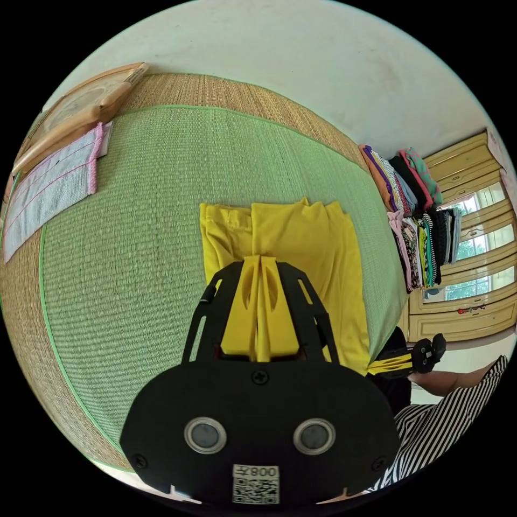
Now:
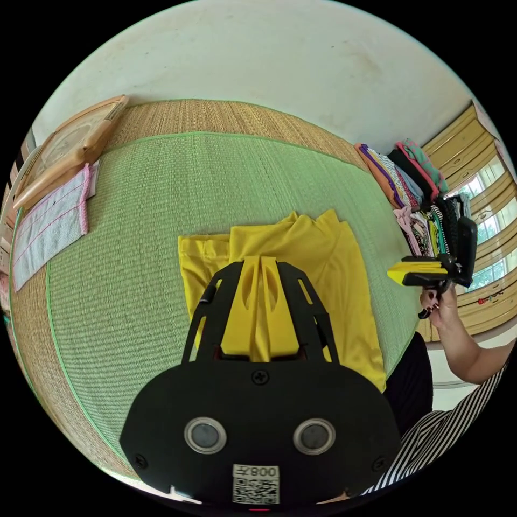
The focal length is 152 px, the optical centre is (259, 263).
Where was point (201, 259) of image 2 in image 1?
[225, 227]
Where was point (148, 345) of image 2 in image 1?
[159, 315]
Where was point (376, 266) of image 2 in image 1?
[368, 259]
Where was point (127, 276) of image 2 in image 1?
[140, 239]
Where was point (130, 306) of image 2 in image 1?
[141, 272]
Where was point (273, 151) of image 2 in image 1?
[288, 138]
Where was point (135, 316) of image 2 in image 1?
[146, 283]
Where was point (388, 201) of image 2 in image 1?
[383, 203]
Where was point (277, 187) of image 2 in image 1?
[291, 172]
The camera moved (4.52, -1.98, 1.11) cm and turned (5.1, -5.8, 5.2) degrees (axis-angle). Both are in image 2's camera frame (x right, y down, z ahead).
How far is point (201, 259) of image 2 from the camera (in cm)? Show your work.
Same point in image 1: (225, 227)
Lens distortion: small
With the camera's turn undone = (225, 227) rotated by (-5.1, 5.8, -5.2) degrees = (239, 244)
Parallax in x = 239 - 201 = 38 px
Pixels from centre = 239 - 259 = -20 px
Depth = (focal length * move right - pixels from centre * move ahead) / parallax = (152 * 4.52 - (-20) * 1.11) / 38 = (687.04 - (-22.2)) / 38 = 709.24 / 38 = 18.7 cm
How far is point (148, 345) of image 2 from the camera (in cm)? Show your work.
Same point in image 1: (159, 315)
Lens distortion: too large to triangulate
Estimated depth: about 14.8 cm
